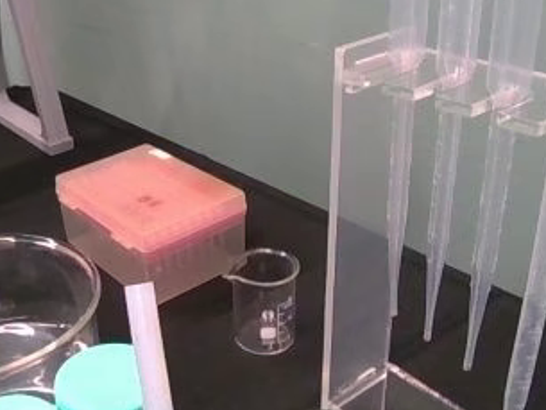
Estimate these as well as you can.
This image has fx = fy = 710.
Measured from the camera, the point at (27,280) is 0.293 metres away.
Looking at the point at (85,389) and the point at (199,176), the camera sits closer to the point at (85,389).
Seen from the camera, of the point at (425,167) and the point at (383,305) the further one is the point at (425,167).
Seen from the camera, the point at (416,233) lies at a depth of 0.740 metres.
The camera's distance to the point at (353,301) comes out to 0.342 metres.
